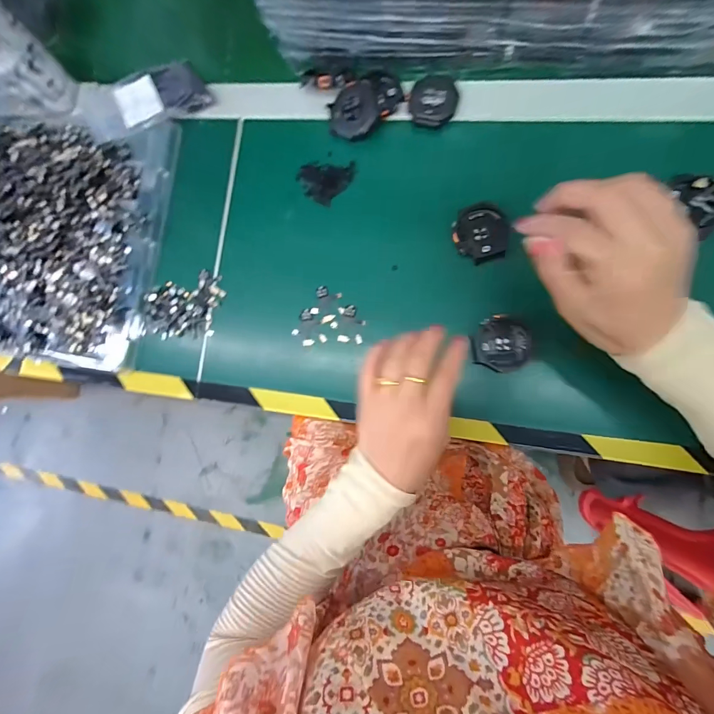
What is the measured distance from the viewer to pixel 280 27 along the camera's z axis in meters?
0.342

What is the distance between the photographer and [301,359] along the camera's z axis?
347mm

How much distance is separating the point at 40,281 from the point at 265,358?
0.249 meters

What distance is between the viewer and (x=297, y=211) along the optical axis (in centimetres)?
35.5

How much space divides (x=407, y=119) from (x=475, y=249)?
148 mm

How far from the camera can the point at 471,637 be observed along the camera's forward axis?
0.215 metres

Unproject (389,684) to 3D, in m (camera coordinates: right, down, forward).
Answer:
(0.020, 0.194, 0.208)

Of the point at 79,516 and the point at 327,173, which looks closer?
the point at 327,173

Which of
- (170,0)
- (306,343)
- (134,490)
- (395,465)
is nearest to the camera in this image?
(395,465)

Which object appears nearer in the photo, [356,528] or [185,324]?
[356,528]

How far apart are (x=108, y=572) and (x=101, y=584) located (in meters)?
0.046

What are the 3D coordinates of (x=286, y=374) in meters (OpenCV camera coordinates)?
(-0.070, 0.017, 0.350)

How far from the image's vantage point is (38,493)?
52.49 inches

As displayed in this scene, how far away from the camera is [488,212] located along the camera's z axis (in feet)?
1.068

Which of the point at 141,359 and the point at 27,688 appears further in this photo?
the point at 27,688

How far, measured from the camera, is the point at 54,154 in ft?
1.276

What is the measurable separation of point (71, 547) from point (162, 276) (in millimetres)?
1521

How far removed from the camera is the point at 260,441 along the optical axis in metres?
1.125

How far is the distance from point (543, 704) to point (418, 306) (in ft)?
1.024

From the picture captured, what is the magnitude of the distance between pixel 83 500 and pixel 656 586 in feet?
5.580

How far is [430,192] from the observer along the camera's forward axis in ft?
1.202

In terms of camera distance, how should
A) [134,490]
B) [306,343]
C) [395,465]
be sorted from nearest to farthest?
[395,465]
[306,343]
[134,490]

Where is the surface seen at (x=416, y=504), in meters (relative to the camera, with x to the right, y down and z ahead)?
(0.070, 0.173, 0.411)
